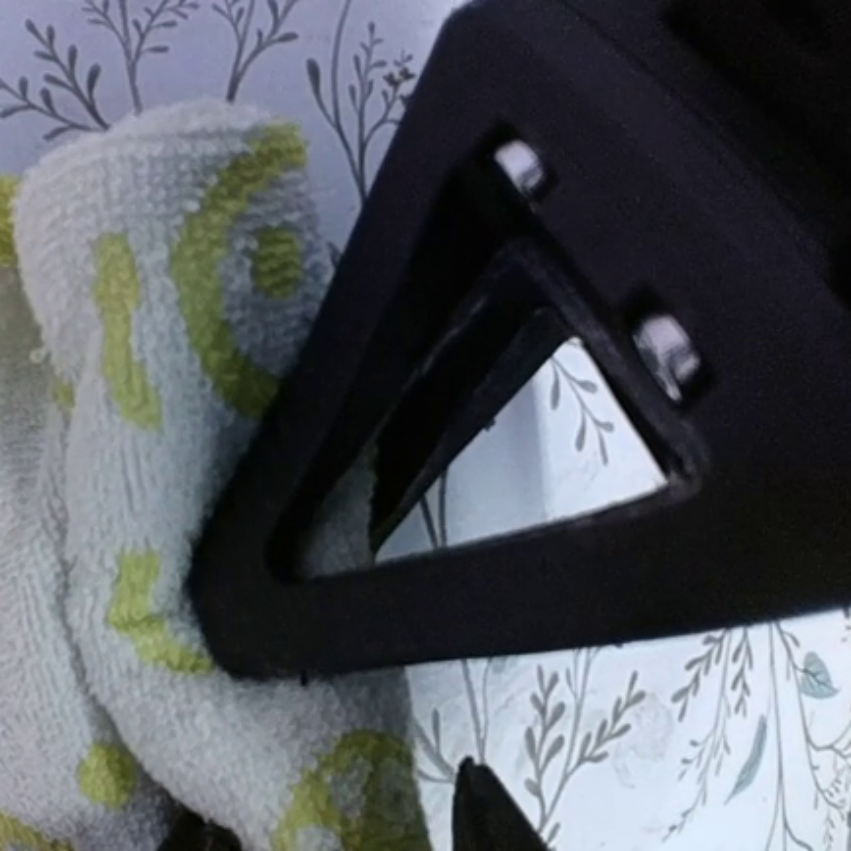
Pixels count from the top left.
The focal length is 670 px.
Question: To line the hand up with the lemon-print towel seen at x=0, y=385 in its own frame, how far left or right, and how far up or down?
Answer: left: 0.051 m, up: 0.058 m

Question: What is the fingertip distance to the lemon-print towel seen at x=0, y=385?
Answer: 0.080 m

